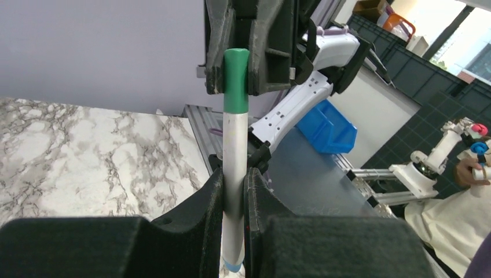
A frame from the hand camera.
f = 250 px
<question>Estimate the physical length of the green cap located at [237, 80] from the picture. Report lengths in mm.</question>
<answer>31</answer>
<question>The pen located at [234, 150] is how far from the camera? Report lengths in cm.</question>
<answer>12.4</answer>
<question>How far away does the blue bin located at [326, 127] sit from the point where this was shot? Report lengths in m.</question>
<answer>0.848</answer>
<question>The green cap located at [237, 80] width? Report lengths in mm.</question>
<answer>11</answer>
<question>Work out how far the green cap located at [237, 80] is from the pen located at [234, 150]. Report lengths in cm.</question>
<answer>3.4</answer>
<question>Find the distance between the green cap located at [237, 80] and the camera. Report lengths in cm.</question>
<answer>11.9</answer>
